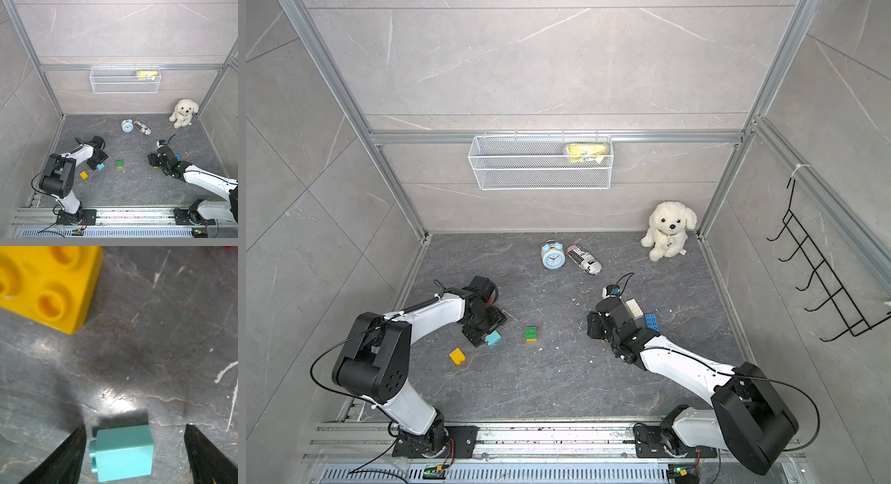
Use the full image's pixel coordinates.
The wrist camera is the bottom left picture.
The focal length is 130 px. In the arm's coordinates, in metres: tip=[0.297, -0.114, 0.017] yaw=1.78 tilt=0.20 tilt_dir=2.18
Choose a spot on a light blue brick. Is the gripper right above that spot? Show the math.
Light blue brick: at (123, 451)
Spot straight below the gripper: (135, 435)
Offset right in the picture ≈ -0.010 m
Offset up in the picture ≈ 0.001 m
Picture right, in the arm's axes = (cos(yaw), sin(yaw)) = (cos(1.78), sin(1.78)) = (-0.208, 0.978)
Picture up, in the arm's axes = (-sin(yaw), cos(yaw)) = (-0.978, -0.208)
Move = offset right × picture right + offset up × picture up = -0.010 × (-0.208, 0.978) + 0.001 × (-0.978, -0.208) = (0.001, -0.010) m
New position = tip + move = (0.297, -0.114) + (0.001, -0.010) = (0.298, -0.124) m
Distance to move = √(0.001² + (-0.010)²) = 0.010 m
Lined up (within 0.02 m)? 0.010 < 0.02, so yes
